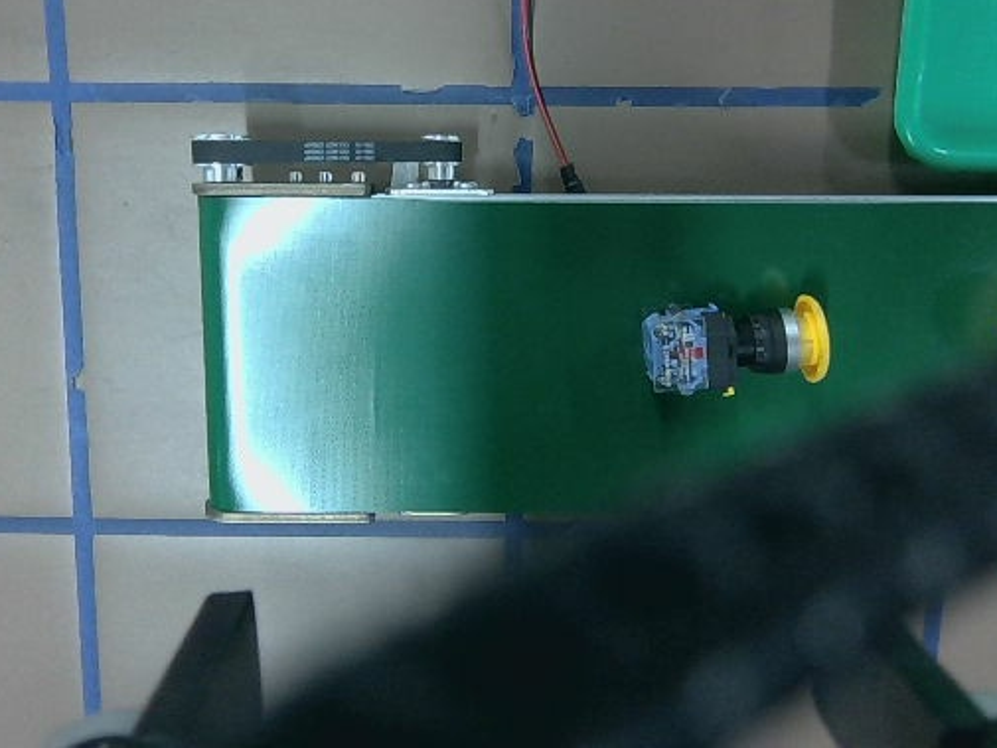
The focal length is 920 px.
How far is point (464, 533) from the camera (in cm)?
51.1
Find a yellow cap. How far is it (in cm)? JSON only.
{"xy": [816, 342], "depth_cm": 40.7}
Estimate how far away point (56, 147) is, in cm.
47.9
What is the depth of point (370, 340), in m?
0.421
